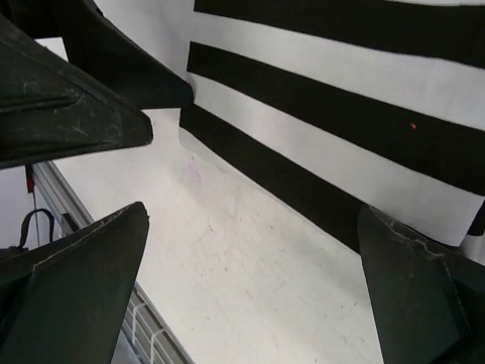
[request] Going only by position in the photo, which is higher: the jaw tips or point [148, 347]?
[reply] The jaw tips
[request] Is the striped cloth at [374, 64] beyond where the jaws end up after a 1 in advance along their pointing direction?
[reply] Yes
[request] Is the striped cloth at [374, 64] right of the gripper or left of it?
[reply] Right
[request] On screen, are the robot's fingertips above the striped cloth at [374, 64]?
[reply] No
